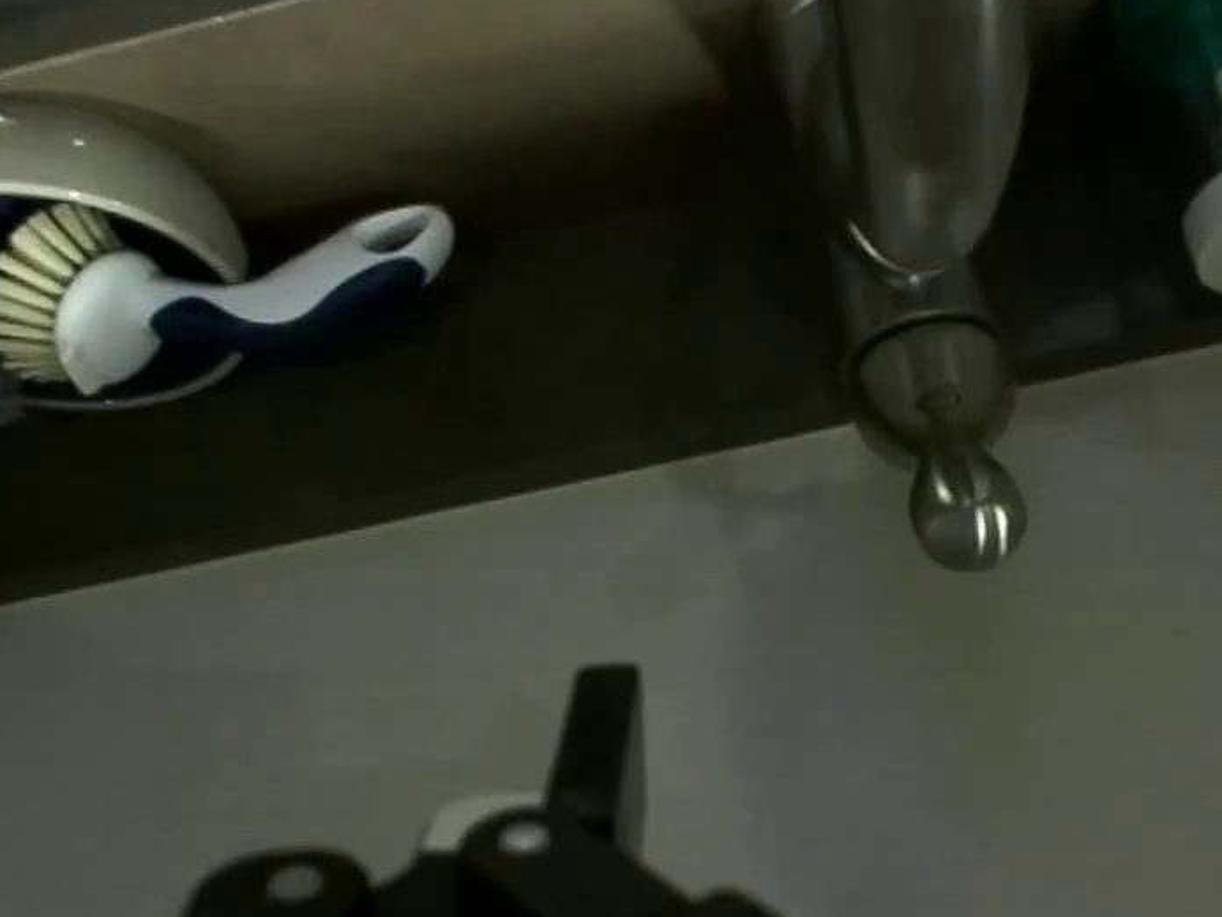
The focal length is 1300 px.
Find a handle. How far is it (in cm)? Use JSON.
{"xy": [359, 276], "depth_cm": 45.4}
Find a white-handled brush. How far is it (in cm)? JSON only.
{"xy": [83, 306], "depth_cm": 43.4}
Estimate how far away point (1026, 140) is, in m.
0.49
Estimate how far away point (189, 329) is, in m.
0.45
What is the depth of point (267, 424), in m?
0.51
